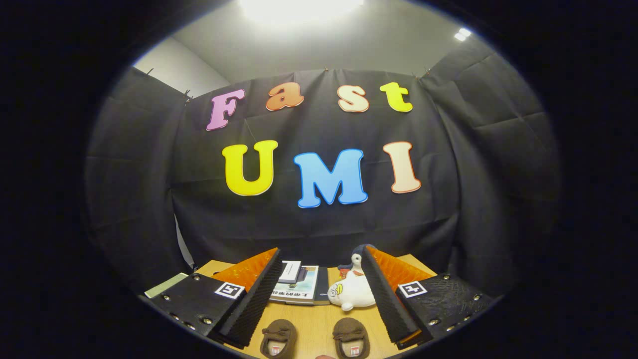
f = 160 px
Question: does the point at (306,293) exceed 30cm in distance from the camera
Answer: yep

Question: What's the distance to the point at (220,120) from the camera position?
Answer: 83.7cm

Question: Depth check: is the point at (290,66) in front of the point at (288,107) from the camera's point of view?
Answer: nope

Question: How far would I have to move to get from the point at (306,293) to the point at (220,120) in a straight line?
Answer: 117.2cm

